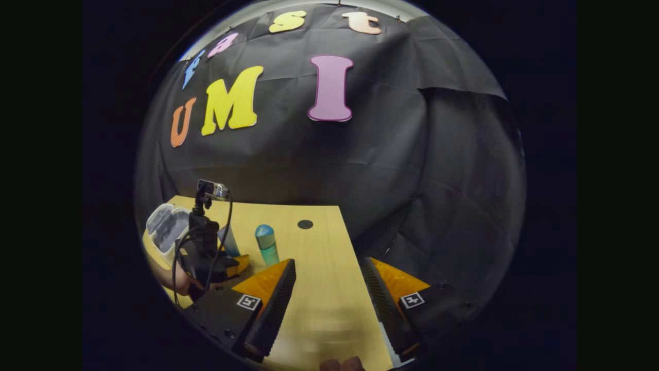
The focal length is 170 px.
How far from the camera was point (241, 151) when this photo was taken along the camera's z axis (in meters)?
0.64

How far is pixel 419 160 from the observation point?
0.72 metres

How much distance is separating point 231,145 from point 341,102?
1.656 feet

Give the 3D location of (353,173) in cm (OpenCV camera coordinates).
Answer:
(11.9, -13.9, 73.1)

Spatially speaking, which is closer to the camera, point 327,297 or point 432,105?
point 327,297

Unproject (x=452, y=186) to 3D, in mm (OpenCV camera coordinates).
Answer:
(521, -72, 558)

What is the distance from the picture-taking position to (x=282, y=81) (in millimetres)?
503

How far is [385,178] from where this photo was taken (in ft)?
2.47

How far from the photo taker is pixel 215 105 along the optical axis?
0.52m

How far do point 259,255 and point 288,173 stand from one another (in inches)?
16.10

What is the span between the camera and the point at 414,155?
71.9 centimetres

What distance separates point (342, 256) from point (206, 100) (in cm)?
95.8

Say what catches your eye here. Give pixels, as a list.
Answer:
- bottle (266, 244)
- tube (228, 242)
- suitcase (164, 229)

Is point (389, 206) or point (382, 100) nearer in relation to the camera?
point (382, 100)

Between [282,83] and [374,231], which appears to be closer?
[282,83]

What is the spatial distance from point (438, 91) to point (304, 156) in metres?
0.72

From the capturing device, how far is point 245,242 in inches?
19.44

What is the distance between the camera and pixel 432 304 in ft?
0.18
